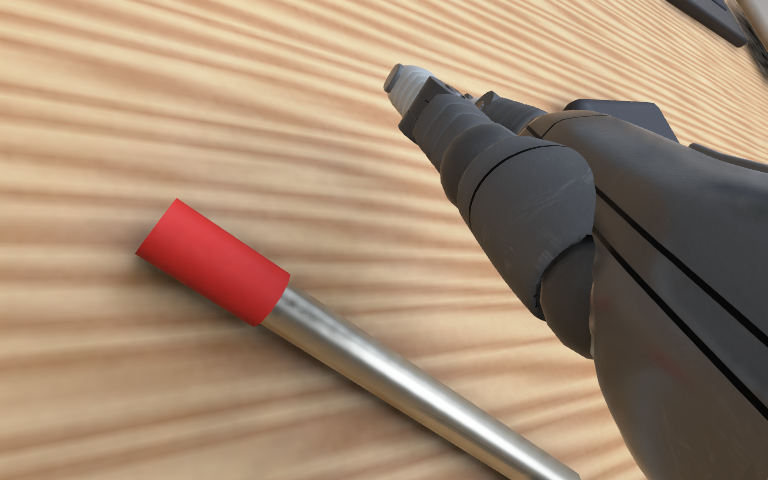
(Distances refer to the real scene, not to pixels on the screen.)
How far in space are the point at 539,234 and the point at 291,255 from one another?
0.416ft

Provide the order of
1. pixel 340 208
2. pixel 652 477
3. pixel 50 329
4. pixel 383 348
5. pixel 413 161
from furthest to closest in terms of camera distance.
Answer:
pixel 413 161 > pixel 340 208 > pixel 383 348 > pixel 50 329 > pixel 652 477

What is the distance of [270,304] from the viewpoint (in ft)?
0.53

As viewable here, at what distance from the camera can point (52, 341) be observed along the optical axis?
0.14 meters

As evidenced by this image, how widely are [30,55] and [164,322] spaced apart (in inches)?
3.66

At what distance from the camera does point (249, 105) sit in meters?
0.21

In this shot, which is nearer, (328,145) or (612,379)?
(612,379)

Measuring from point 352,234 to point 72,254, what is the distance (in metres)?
0.10

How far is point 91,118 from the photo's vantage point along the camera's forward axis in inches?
6.73

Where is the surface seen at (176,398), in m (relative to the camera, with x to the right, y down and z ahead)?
(-0.057, 0.044, 0.151)

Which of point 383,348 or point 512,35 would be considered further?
point 512,35

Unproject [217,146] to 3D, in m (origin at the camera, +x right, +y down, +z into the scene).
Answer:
(-0.059, -0.033, 0.195)

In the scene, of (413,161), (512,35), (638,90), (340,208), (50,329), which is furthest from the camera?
(638,90)

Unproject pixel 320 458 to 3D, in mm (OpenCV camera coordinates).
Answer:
(-20, 67, 168)

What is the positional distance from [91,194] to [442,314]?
136 mm

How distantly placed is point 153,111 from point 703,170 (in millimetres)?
169

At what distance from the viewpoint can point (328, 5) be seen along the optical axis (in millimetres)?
271

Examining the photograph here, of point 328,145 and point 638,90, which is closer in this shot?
point 328,145

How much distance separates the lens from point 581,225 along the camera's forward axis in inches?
3.03

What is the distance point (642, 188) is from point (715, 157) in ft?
0.06

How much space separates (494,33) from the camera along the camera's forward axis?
370 millimetres

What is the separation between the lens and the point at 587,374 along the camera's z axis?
269 mm

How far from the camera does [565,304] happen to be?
75 mm
